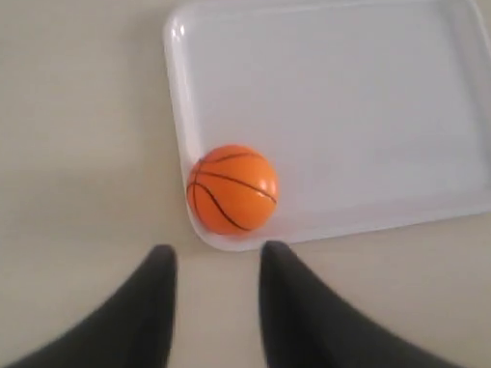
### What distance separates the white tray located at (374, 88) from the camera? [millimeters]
It's roughly 370 millimeters from the lens.

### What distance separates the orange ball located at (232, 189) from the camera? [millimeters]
It's roughly 281 millimeters from the lens.

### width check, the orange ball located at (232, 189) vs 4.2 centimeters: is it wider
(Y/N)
Y

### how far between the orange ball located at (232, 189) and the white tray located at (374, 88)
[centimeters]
That's roughly 16.3 centimeters.

